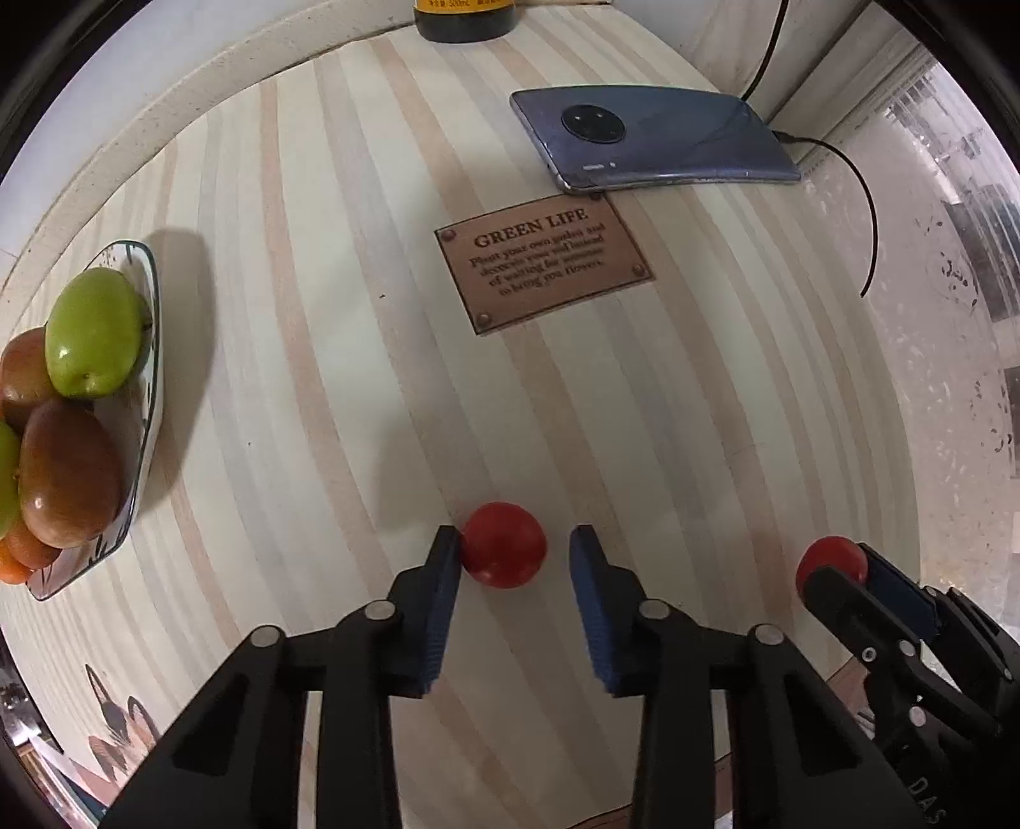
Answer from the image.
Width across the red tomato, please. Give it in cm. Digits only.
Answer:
2.6
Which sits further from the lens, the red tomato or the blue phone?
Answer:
blue phone
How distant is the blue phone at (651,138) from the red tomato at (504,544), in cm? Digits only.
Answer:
18.4
